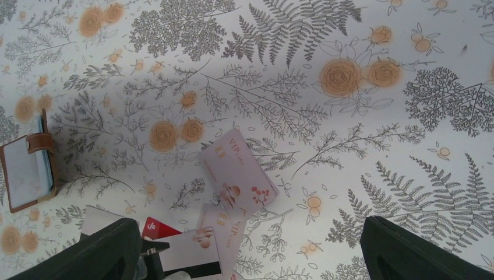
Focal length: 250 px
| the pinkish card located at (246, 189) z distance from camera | 11 inches |
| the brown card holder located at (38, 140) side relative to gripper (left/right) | left |
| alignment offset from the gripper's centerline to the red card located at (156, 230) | 5 inches to the left / 6 inches down |
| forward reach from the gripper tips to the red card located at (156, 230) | 6 inches |
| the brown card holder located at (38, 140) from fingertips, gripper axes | 10 inches to the left / 2 inches down / 7 inches forward |
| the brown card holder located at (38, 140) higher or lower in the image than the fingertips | higher |
